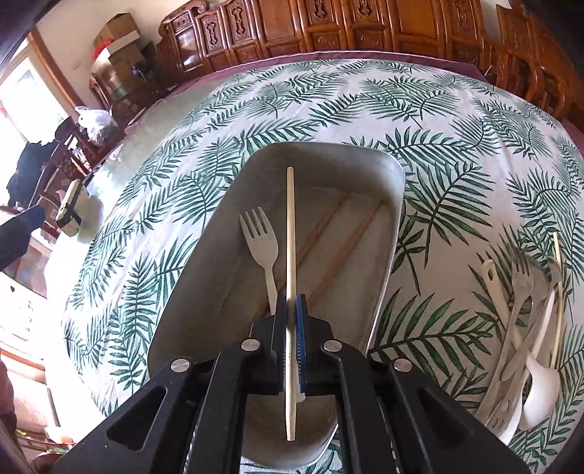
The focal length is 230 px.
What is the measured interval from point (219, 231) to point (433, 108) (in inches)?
13.13

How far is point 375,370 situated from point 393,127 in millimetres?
270

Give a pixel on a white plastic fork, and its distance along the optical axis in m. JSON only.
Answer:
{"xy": [261, 248], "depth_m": 0.178}

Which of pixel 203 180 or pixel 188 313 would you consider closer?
pixel 188 313

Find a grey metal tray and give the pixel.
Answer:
[398, 190]

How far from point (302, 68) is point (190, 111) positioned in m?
0.289

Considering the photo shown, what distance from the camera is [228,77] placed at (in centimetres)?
51.9

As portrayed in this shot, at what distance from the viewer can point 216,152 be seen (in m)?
0.291

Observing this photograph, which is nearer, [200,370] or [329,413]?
[200,370]

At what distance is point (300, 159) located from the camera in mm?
181

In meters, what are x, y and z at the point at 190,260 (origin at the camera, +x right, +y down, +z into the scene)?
(-0.067, 0.010, 0.140)

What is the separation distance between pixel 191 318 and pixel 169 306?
0.021m

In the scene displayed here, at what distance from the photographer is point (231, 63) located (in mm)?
1020

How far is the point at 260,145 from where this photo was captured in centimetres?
27.1

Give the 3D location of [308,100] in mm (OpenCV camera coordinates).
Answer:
(29, -234, 307)

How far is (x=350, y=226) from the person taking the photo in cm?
18.0

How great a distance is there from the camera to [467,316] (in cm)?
12.1

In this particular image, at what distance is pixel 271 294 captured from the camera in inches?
6.37

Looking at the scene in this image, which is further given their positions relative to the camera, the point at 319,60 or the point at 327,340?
the point at 319,60
